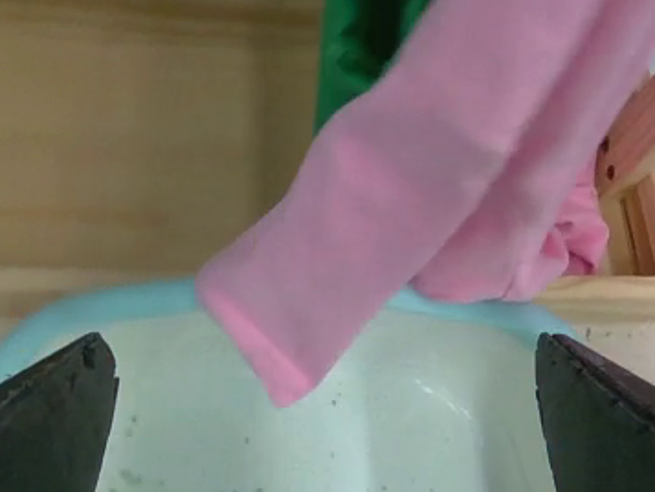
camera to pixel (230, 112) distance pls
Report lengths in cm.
53.6 cm
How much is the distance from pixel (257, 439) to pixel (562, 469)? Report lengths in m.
0.335 m
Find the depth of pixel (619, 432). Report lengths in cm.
10.7 cm
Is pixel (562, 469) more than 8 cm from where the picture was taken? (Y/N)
Y
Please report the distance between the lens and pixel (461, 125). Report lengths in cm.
15.8 cm
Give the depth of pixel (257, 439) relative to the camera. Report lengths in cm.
44.5 cm
